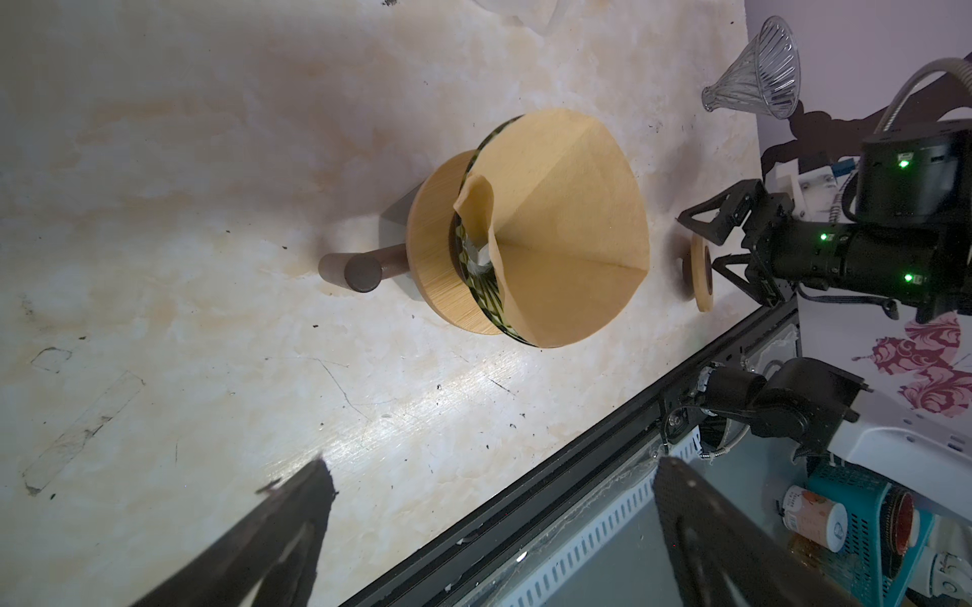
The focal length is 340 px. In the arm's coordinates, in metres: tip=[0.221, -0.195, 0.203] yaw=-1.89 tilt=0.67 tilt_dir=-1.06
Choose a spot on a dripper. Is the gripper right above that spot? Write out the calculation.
Dripper: at (496, 294)
Where the gripper would land: (371, 361)
Error right in the image ≈ 0.019 m
Error up in the image ≈ 0.050 m
Image right, in the arm's axes = (cos(yaw), sin(yaw)) = (cos(-1.89), sin(-1.89)) = (-0.314, -0.949)
Image up, in the arm's axes = (-sin(yaw), cos(yaw)) = (0.949, -0.314)
Move = error right × image right + error up × image up = 0.019 × (-0.314, -0.949) + 0.050 × (0.949, -0.314) = (0.041, -0.034) m
Target = tip + move = (0.221, -0.195) + (0.041, -0.034) = (0.262, -0.229) m
Length of the move = √(0.041² + (-0.034)²) = 0.053 m
Lined up (within 0.02 m)? 0.053 ≥ 0.02, so no
